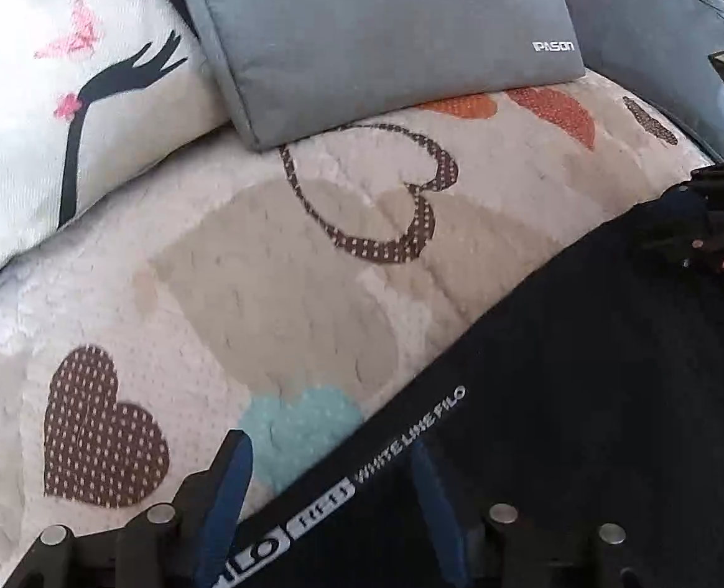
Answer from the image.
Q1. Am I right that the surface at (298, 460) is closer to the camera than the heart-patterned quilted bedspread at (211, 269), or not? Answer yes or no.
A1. yes

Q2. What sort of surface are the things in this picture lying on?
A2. They are lying on a quilted cover with a heart pattern.

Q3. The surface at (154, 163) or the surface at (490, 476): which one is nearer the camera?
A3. surface at (490, 476)

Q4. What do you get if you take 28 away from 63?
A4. 35

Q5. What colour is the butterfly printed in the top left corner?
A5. Pink

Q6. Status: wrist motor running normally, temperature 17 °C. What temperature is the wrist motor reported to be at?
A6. 17 °C

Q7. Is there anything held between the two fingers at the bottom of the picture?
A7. It isn't clear that anything is held, though the fingers are right over a black fabric item with white lettering.

